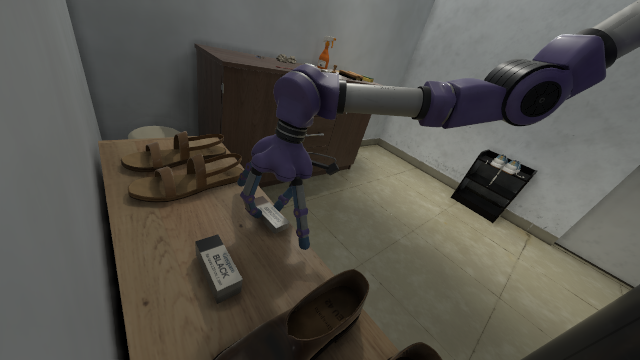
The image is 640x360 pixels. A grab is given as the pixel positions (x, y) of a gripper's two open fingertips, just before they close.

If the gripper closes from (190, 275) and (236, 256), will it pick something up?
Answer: Yes

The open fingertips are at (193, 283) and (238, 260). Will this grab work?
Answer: Yes

